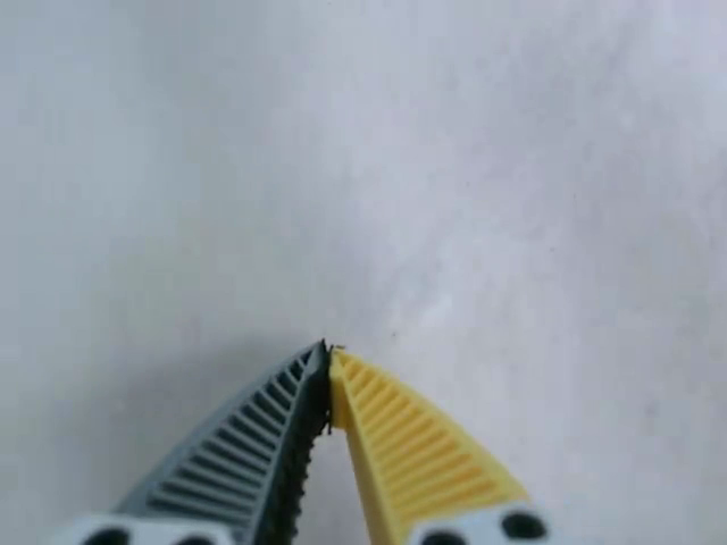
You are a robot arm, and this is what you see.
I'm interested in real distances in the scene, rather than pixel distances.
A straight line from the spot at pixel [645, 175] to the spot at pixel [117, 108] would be fifteen centimetres long.
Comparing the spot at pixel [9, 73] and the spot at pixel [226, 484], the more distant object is the spot at pixel [9, 73].
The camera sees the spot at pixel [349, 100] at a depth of fourteen centimetres.
